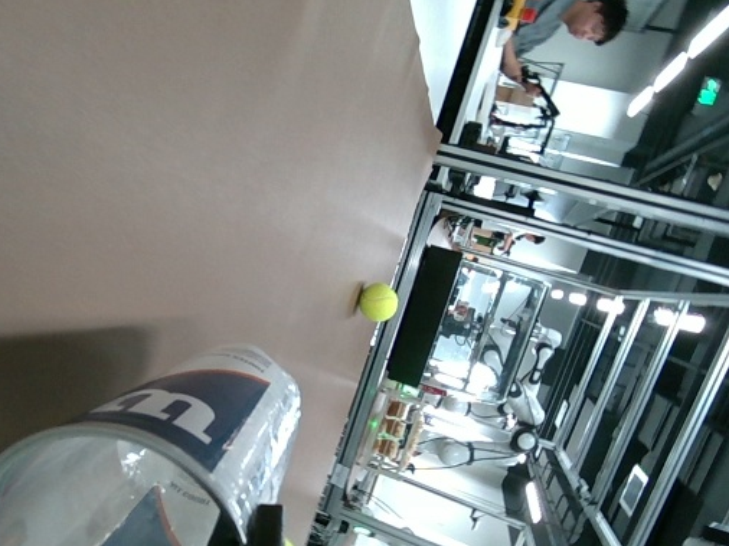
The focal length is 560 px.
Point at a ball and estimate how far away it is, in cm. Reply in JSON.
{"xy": [378, 303], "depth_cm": 97.7}
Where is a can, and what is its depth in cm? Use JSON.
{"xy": [115, 491], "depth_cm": 21.8}
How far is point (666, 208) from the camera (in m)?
1.169
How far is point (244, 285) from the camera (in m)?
0.445
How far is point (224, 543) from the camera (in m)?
0.137
